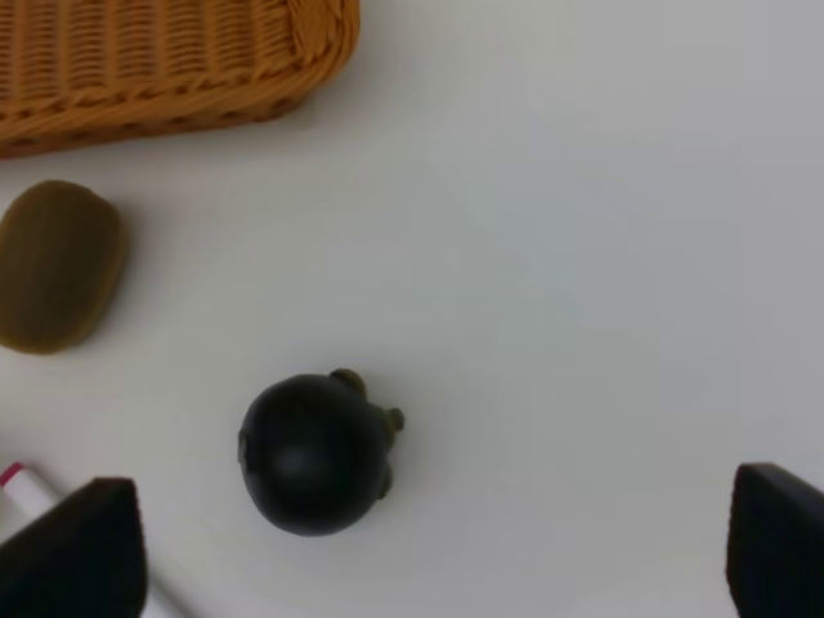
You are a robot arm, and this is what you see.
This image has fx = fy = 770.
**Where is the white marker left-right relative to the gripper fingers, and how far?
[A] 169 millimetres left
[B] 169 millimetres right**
[A] 169 millimetres left

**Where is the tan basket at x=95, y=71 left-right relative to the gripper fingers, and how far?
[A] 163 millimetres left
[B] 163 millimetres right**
[A] 163 millimetres left

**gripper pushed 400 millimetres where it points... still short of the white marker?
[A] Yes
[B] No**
[B] No

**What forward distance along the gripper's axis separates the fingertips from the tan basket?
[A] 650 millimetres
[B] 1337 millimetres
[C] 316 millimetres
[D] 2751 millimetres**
[C] 316 millimetres

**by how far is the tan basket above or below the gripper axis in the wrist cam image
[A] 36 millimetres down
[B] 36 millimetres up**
[B] 36 millimetres up

